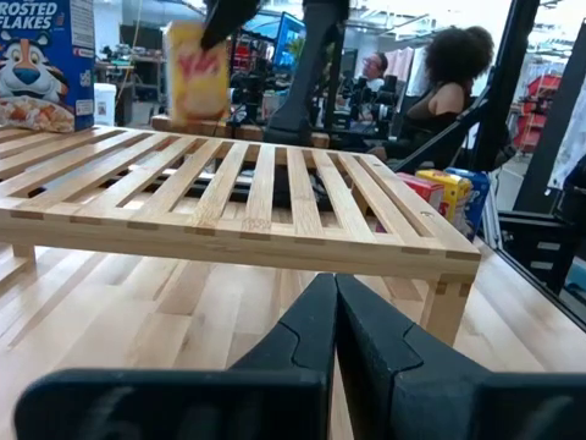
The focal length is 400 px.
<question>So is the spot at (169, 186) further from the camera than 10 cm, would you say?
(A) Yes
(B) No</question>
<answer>(A)</answer>
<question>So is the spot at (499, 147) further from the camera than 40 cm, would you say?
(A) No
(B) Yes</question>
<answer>(B)</answer>
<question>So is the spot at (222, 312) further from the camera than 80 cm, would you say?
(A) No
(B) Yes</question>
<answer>(A)</answer>
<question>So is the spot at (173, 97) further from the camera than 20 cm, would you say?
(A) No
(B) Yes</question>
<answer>(B)</answer>
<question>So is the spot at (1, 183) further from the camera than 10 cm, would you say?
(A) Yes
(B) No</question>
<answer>(A)</answer>
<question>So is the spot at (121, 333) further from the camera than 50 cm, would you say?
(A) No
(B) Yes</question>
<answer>(A)</answer>
